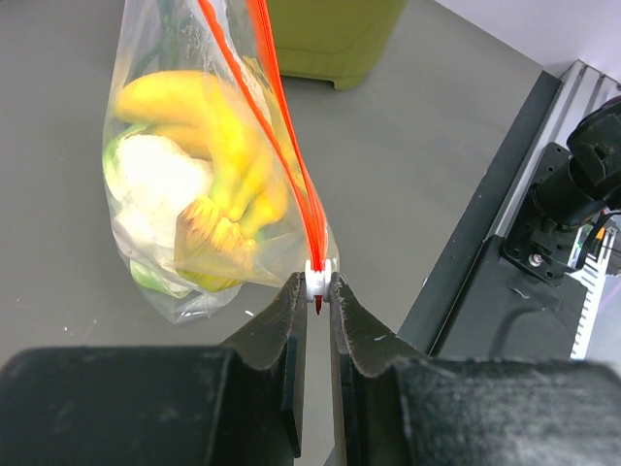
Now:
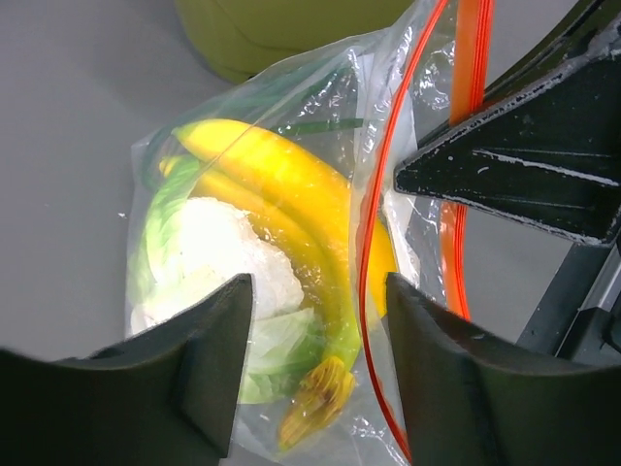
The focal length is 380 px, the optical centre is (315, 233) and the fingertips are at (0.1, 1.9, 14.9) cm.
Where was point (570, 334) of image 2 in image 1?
[478, 257]
